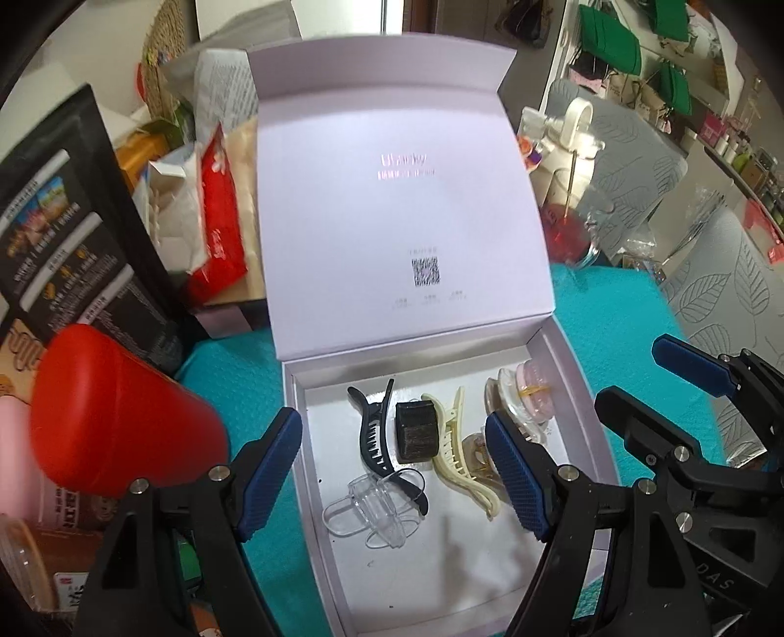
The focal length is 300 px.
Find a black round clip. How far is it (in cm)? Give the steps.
Location: (415, 431)
Opposite edges: (395, 432), (438, 430)
Apparent size = √((438 − 395)² + (432 − 430)²) = 43 px
Physical size ≈ 3.0 cm
Depth = focal length × physical size / apparent size = 300 × 3.0 / 43 = 20.9 cm
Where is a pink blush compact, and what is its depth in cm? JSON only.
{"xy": [537, 392], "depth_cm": 21.5}
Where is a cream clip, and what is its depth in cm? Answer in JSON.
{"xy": [458, 449], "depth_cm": 20.0}
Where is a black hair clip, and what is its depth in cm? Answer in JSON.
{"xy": [375, 436], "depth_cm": 20.8}
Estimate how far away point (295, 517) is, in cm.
19.3
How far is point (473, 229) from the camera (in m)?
0.210
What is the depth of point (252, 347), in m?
0.254
